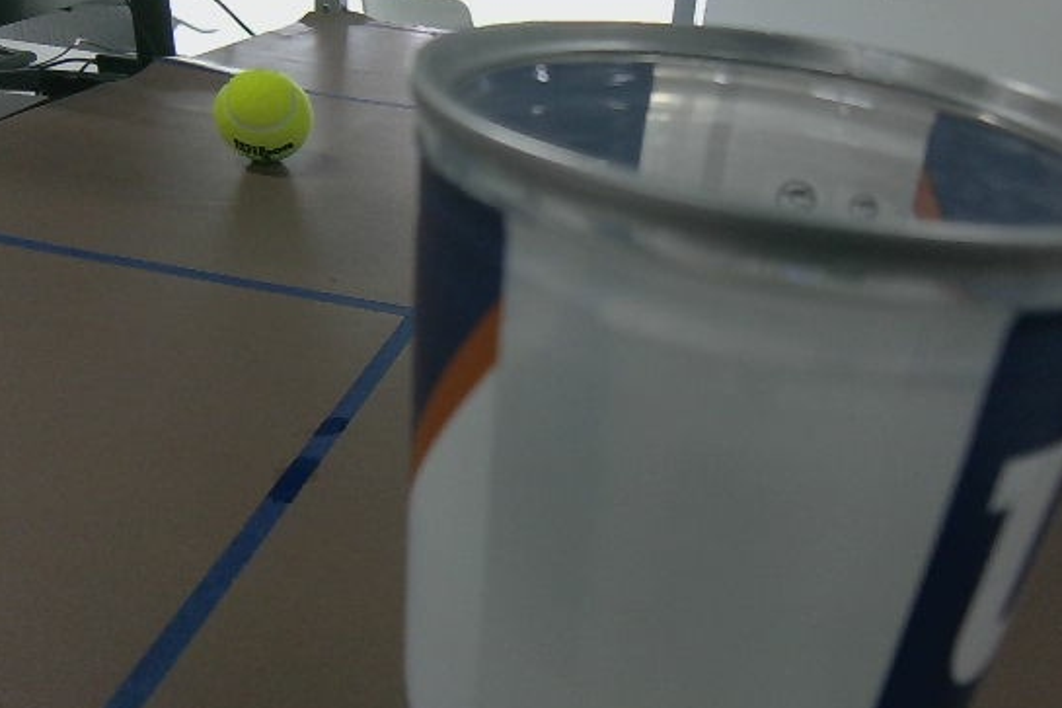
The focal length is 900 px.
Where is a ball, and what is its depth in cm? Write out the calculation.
Location: (264, 116)
Endpoints: (231, 146), (295, 82)
Size in pixels = √((295 - 231)² + (146 - 82)²) = 91 px
Actual size ≈ 6.5 cm
Depth = focal length · actual size / size in pixels = 900 · 6.5 / 91 = 64.3 cm
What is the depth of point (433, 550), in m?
0.135
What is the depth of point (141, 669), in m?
0.274
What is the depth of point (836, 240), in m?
0.104
